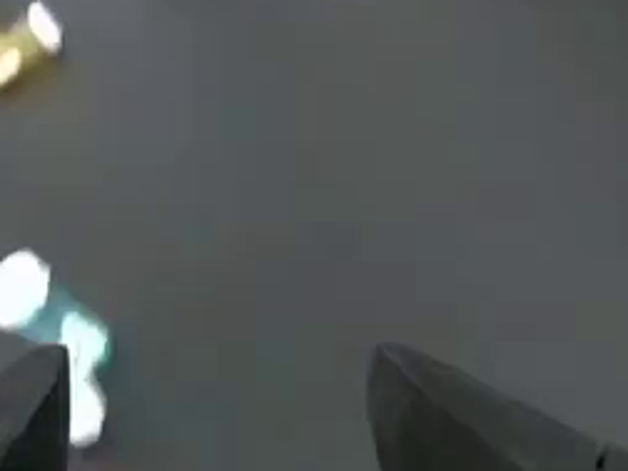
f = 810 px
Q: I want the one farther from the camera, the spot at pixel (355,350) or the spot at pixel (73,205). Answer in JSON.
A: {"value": "spot at pixel (73,205)"}
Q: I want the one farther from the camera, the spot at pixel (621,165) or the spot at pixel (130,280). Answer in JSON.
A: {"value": "spot at pixel (130,280)"}
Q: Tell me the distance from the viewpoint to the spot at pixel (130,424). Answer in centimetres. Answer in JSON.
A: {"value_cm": 32.9}
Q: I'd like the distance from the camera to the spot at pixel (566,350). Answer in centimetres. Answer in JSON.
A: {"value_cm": 28.8}
